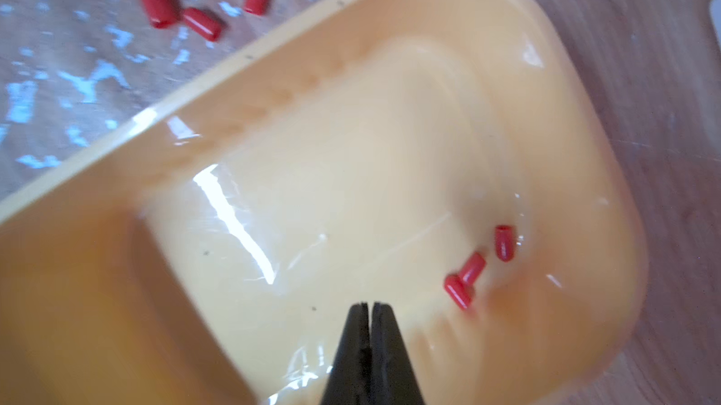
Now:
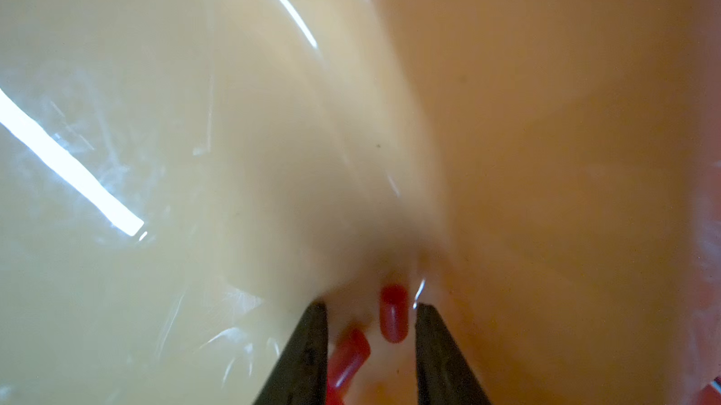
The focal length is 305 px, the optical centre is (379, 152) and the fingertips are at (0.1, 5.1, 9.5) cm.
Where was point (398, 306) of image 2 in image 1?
[506, 237]
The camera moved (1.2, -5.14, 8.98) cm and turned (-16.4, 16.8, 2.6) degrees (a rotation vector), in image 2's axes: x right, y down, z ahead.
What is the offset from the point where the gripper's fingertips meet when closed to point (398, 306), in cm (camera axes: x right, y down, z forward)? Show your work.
Match in image 1: (506, 237)
Lens distortion: small
With the camera's turn undone = (506, 237) rotated by (16.4, -16.8, -2.6) degrees = (409, 141)
Shift in y = 141 - 306 = -165 px
Pixels from centre = 141 - 152 = -11 px
Depth = (focal length * move down - pixels from centre * move ahead) / shift = (305 * (-5.14) - (-11) * 8.98) / (-165) = (-1567.7 - (-98.78)) / (-165) = -1468.92 / (-165) = 8.9 cm
Right of the camera: about 0.6 cm
Down from the camera: about 4.2 cm
Offset = (right, down, depth) - fingertips = (0.6, 4.2, 8.9) - (0.1, 5.1, 9.5) = (0.5, -0.9, -0.6) cm
Would closing now pinch that exact spot? maybe
